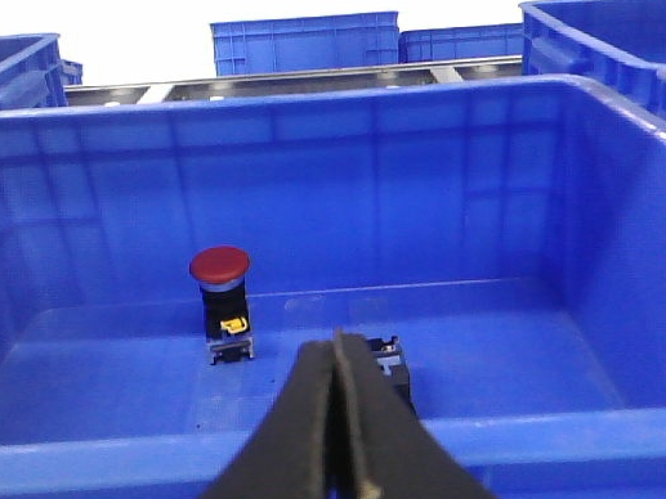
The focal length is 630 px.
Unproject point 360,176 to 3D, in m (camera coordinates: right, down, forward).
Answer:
(0.019, -0.052, 0.451)

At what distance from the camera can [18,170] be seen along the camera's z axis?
0.441 m

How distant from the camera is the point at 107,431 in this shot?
0.387m

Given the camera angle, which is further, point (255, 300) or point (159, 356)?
point (255, 300)

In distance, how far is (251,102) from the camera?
1.392 feet

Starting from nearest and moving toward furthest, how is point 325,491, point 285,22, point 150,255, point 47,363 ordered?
point 325,491, point 47,363, point 150,255, point 285,22

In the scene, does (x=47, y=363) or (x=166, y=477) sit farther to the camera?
(x=47, y=363)

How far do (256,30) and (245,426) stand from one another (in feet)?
3.906

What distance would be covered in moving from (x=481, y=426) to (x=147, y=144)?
33.3cm

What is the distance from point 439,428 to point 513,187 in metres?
0.321

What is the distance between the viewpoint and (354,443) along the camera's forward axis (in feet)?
0.266

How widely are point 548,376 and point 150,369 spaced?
25.9 centimetres

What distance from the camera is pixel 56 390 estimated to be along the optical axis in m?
0.419

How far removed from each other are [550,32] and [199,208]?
1.276ft

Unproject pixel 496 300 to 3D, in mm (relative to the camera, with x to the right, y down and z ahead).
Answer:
(121, 37, 478)

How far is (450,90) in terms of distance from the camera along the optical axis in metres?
0.424

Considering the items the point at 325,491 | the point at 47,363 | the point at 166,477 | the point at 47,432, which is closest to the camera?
the point at 325,491

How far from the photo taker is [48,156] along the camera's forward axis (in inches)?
17.18

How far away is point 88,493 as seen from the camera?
0.552 feet

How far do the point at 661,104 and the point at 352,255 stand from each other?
238 millimetres

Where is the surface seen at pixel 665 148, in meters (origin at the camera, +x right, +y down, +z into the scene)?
(0.165, -0.050, 0.318)

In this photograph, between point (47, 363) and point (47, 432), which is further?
point (47, 363)

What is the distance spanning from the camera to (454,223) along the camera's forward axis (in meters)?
0.473
